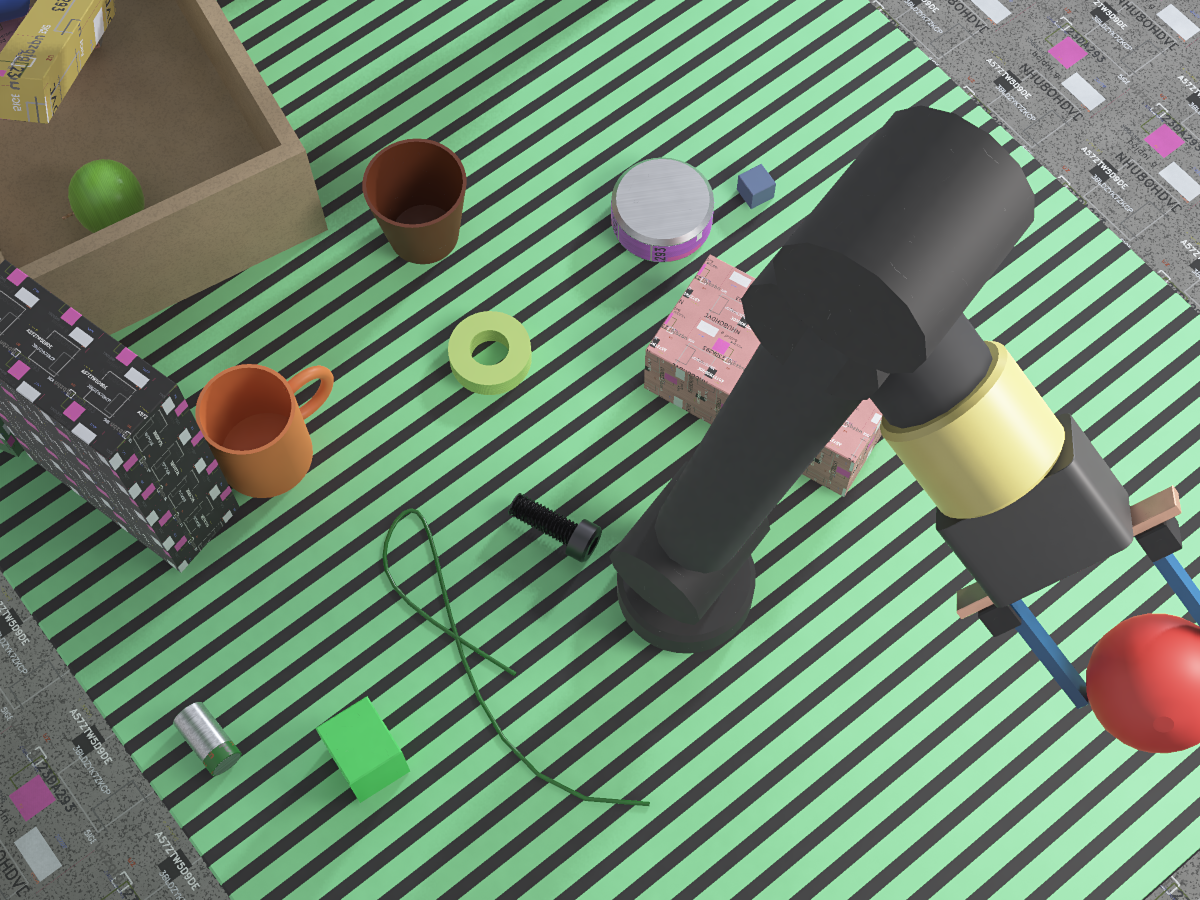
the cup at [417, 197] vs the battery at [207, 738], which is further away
the cup
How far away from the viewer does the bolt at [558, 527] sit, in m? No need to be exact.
about 1.4 metres
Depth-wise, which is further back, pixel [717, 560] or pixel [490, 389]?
pixel [490, 389]
